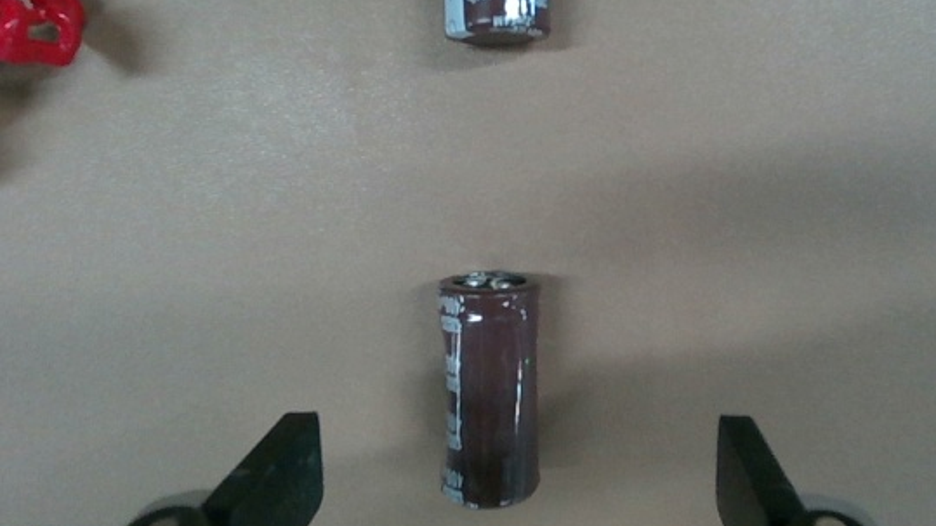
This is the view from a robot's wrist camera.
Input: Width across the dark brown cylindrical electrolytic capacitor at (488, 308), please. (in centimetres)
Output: Roughly 2.4cm
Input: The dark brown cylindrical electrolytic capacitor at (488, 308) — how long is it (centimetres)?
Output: Roughly 6.5cm
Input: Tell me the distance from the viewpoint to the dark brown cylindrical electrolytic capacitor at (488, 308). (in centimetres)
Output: Roughly 18.3cm
